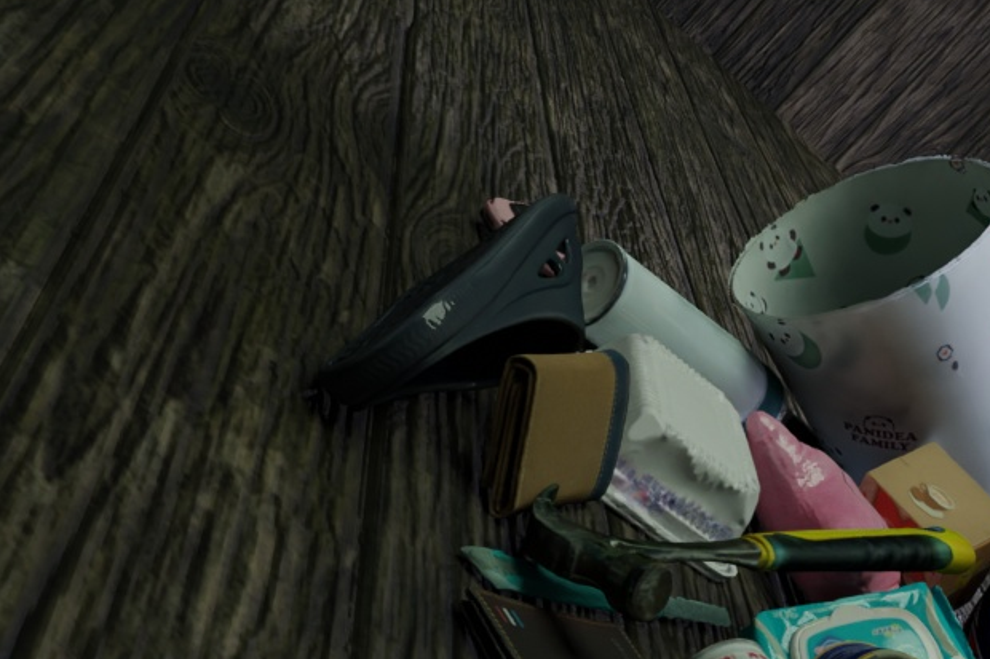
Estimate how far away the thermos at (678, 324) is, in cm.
107.9
